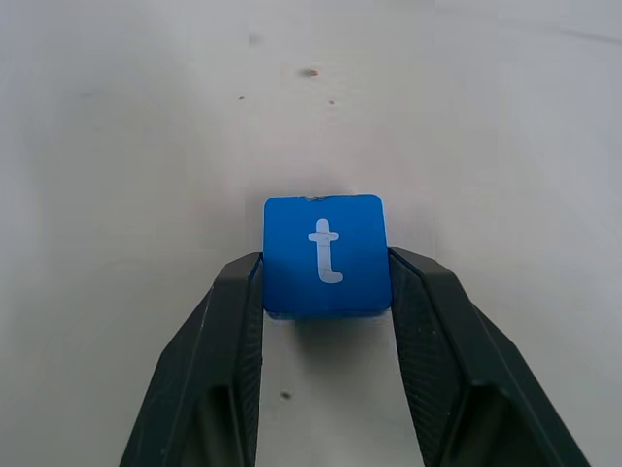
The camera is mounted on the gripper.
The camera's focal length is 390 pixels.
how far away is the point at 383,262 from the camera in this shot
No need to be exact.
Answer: It's about 9 centimetres away.
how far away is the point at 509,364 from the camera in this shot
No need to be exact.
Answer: It's about 6 centimetres away.
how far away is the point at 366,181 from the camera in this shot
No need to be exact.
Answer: It's about 13 centimetres away.
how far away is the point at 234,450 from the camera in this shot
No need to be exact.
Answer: It's about 7 centimetres away.
